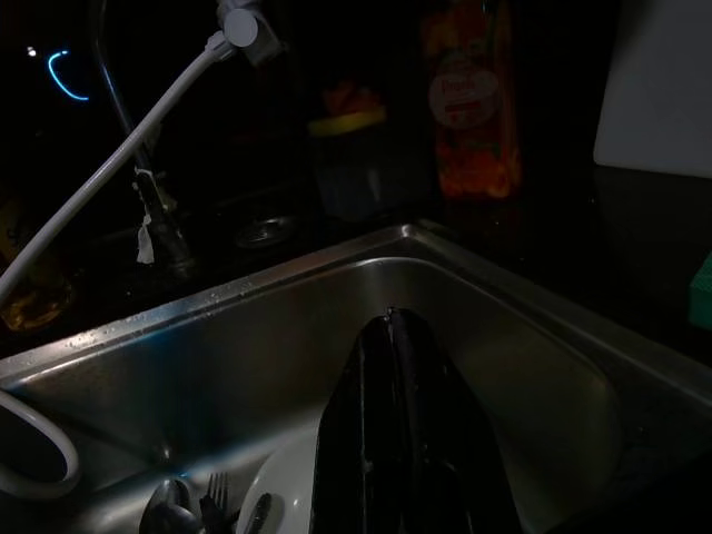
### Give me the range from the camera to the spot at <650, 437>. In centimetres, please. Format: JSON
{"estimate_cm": 23.9}

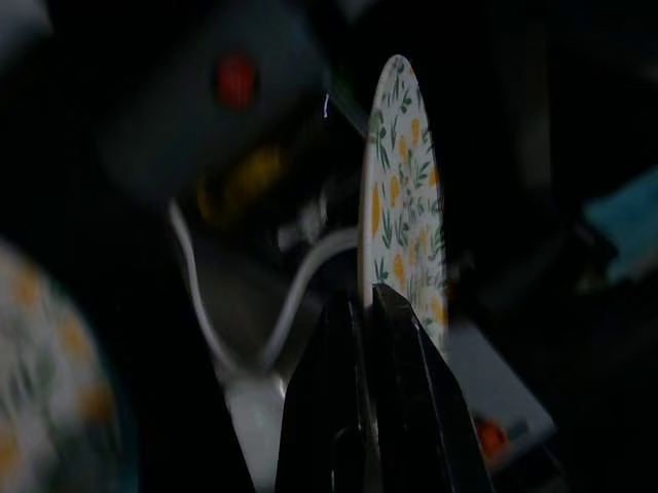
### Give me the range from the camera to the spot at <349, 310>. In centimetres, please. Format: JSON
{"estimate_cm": 9.3}

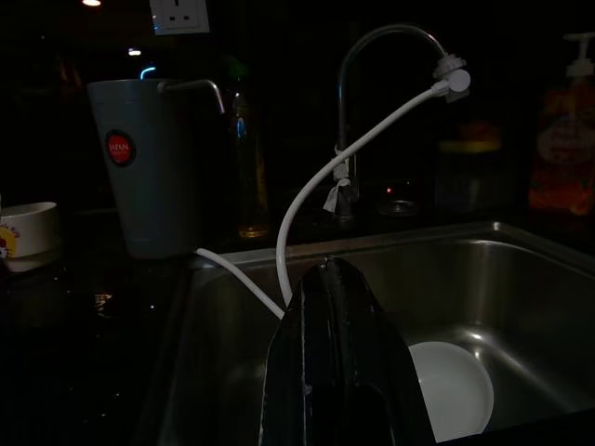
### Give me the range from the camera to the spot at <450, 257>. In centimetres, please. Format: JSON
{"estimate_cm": 60.6}

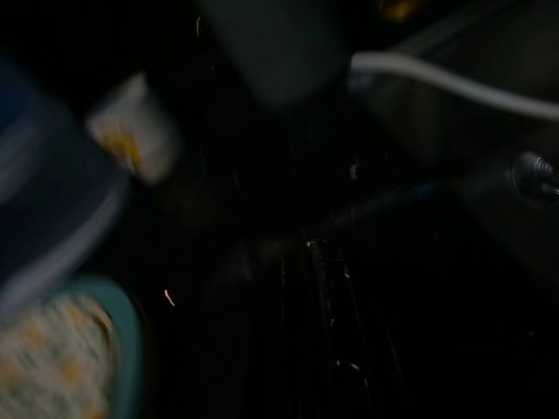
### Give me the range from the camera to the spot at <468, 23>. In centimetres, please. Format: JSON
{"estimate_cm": 34.9}

